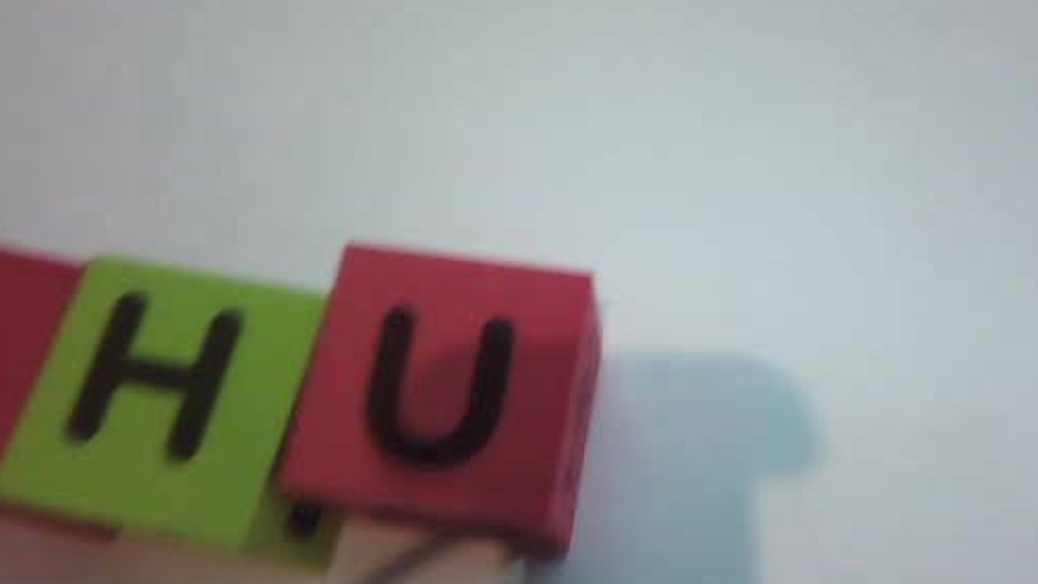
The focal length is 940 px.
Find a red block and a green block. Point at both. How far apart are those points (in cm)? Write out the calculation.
Red block: pixel (448, 386), depth: about 17.0 cm
Green block: pixel (158, 411), depth: about 17.1 cm
Offset in the image plane: about 5.3 cm
Depth offset = 17.1 - 17.0 = 0.1 cm
Distance = sqrt(offset in the image plane^2 + depth offset^2) = sqrt(5.3^2 + 0.1^2) = 5.3 cm
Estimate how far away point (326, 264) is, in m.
0.237
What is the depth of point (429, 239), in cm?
23.9
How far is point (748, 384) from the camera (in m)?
0.222
